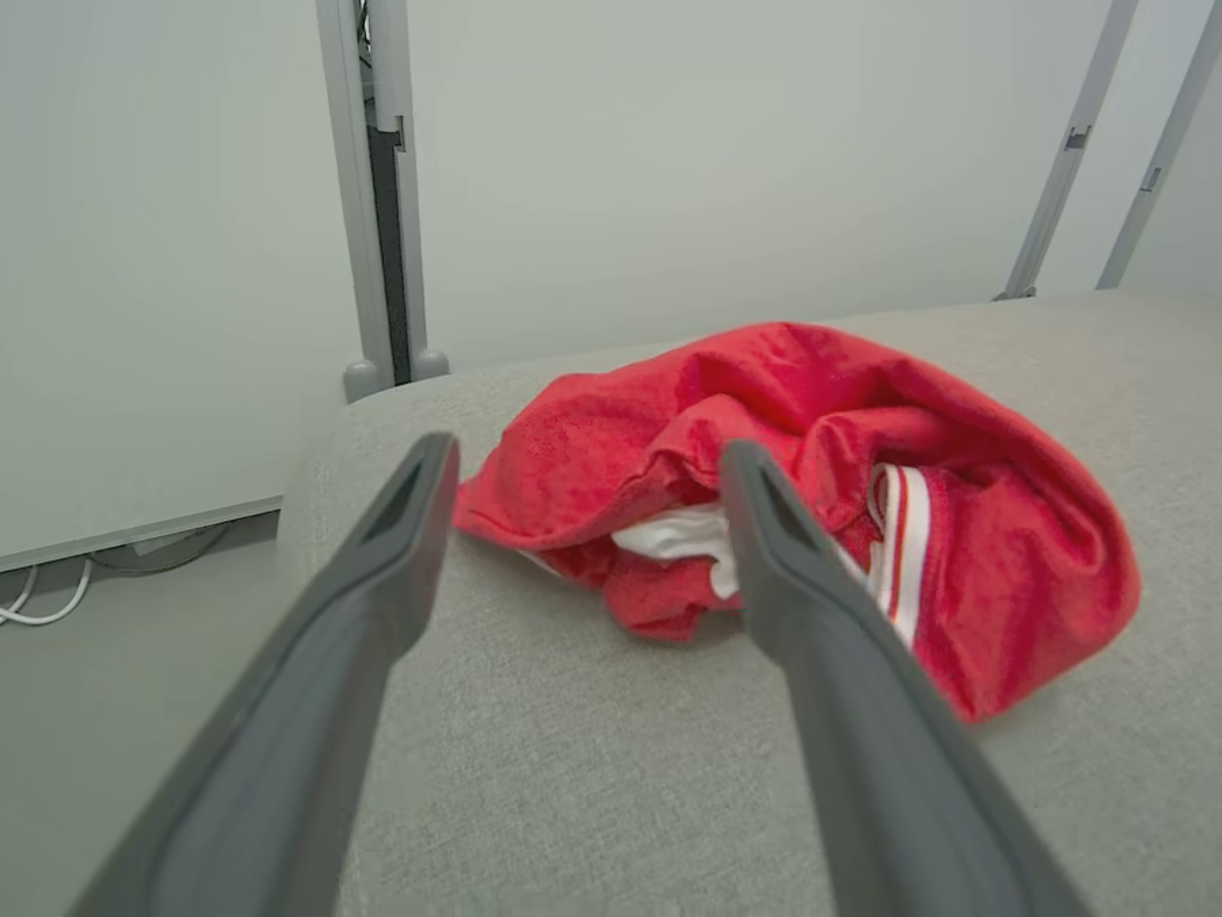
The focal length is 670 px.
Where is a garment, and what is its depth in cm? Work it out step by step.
Pixel: (964, 510)
Edges: (512, 423), (1139, 587)
Apparent span = sqrt((1139 - 512)^2 + (587 - 423)^2) = 648 px
Actual span ≈ 24.9 cm
Depth = focal length * actual span / apparent span = 670 * 24.9 / 648 = 25.7 cm
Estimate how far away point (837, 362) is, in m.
0.29
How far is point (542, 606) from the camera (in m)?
0.30
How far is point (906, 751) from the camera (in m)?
0.06
